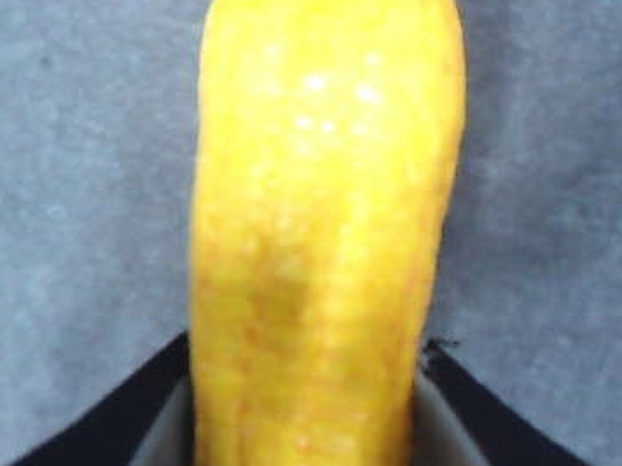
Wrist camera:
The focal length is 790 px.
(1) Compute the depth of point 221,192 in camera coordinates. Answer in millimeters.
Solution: 110 millimeters.
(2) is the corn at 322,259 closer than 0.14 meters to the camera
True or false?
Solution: True.
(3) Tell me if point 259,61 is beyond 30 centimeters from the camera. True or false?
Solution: False.
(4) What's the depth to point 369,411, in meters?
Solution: 0.110 meters.
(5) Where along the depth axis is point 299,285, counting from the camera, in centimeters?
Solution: 10.6 centimeters.
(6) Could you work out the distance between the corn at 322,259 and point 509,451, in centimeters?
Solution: 3.4 centimeters.
